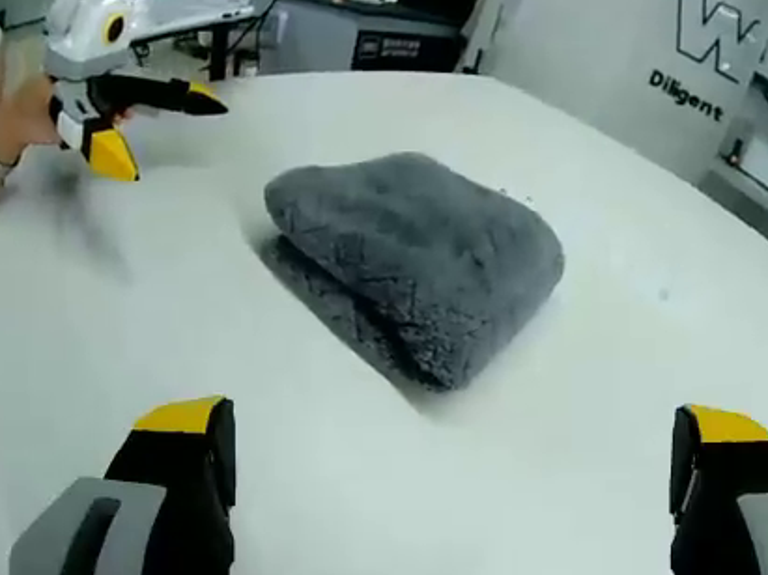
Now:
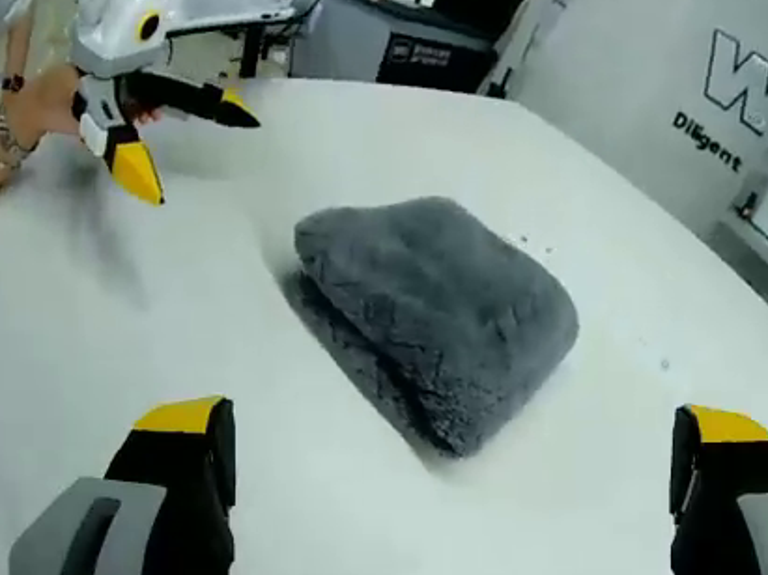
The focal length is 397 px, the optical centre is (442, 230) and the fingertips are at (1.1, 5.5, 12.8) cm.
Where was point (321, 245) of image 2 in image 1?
[290, 199]
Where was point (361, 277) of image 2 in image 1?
[329, 221]
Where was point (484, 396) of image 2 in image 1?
[467, 322]
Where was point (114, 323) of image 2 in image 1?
[101, 304]
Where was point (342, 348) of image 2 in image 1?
[318, 296]
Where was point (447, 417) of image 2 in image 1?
[428, 347]
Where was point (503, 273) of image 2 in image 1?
[477, 207]
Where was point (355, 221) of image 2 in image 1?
[324, 176]
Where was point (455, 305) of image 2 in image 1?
[428, 239]
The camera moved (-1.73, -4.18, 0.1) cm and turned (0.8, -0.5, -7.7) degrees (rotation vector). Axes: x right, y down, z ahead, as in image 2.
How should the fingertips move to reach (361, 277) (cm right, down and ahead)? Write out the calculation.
Match in image 1: (329, 221)
Lens distortion: small
With the camera's turn undone = (329, 221) rotated by (-0.8, 0.5, 7.7) degrees = (335, 212)
Disparity in y = 212 - 277 = -65 px
Pixels from centre = 212 - 230 = -18 px
Depth = (focal length · move down - pixels from centre · move ahead) / disparity = (397 · (-4.18) - (-18) · 0.1) / (-65) = (-1659.46 - (-1.8)) / (-65) = -1657.66 / (-65) = 25.5 cm
Right of the camera = (x - centre x) · depth / focal length = (361 - 442) · 25.5 / 397 = -5.2 cm
Down from the camera = (y - centre y) · depth / focal length = (277 - 230) · 25.5 / 397 = 3.0 cm
From the fingertips = (right, down, depth) - fingertips = (-5.2, 3.0, 25.5) - (1.1, 5.5, 12.8) = (-6.3, -2.5, 12.7) cm
If I closed now, would that point be between the fingertips? no
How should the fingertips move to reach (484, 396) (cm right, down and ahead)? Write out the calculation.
Match in image 1: (467, 322)
Lens distortion: too large to triangulate
Estimated depth ≈ 21.7 cm
Right of the camera ≈ 2.5 cm
Down from the camera ≈ 9.8 cm
From the fingertips = (right, down, depth) - fingertips = (2.5, 9.8, 21.7) - (1.1, 5.5, 12.8) = (1.4, 4.3, 8.9) cm
If I closed now, would that point be between the fingertips? no
